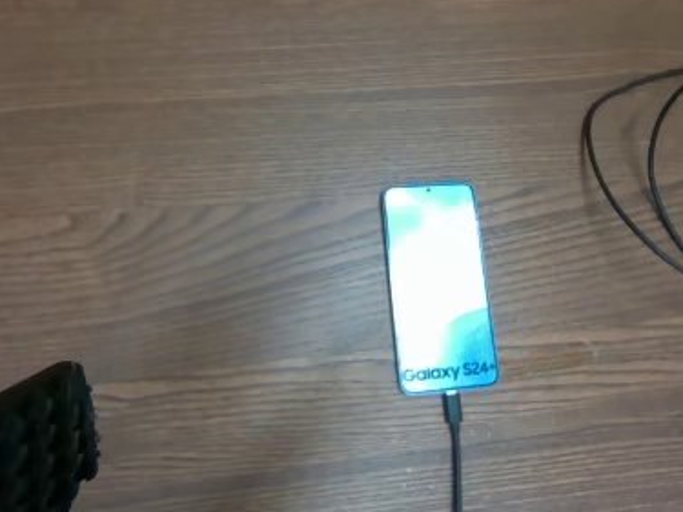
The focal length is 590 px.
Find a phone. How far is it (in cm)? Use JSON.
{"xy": [439, 301], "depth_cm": 45.2}
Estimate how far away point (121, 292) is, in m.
0.428
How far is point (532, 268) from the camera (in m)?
0.478
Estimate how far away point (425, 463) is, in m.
0.426
